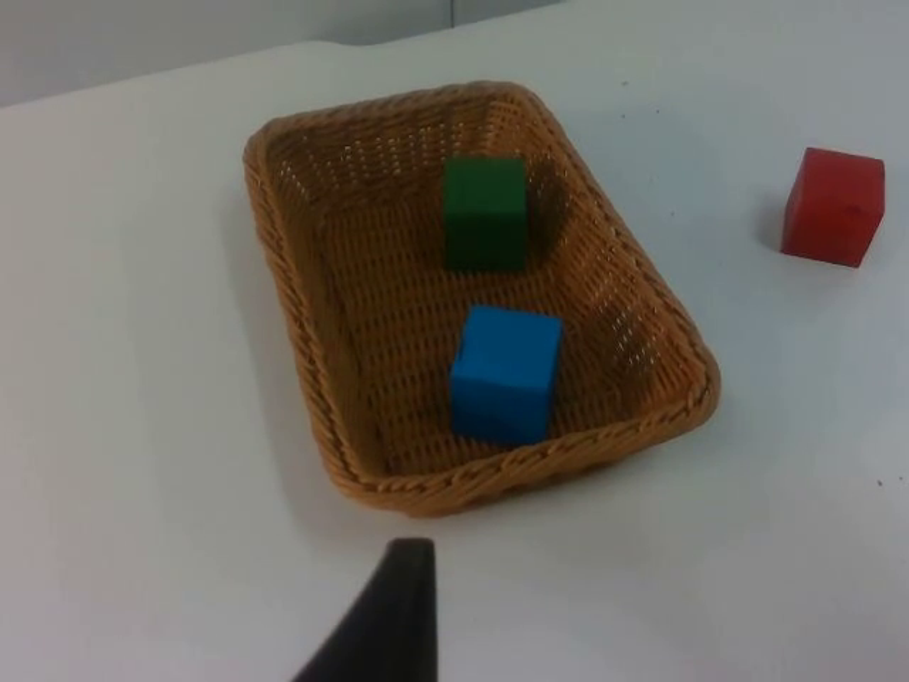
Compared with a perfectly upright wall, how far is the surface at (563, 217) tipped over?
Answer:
Approximately 17°.
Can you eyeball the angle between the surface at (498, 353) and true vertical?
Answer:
Approximately 89°.
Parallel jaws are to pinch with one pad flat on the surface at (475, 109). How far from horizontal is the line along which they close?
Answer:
Approximately 14°.
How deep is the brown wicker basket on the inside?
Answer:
Approximately 5.5 cm.
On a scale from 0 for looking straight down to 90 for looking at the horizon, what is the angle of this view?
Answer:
Approximately 41°.
